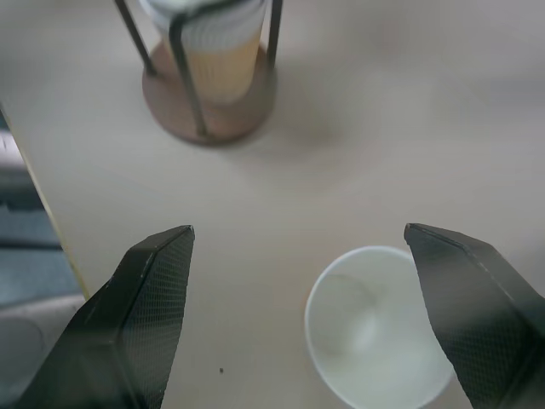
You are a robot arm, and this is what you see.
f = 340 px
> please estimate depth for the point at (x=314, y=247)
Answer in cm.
24.6
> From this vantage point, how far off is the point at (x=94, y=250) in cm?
23.7
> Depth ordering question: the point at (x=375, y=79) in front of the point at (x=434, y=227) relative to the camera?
No.
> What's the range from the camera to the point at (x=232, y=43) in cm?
18.6
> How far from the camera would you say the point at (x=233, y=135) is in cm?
25.7
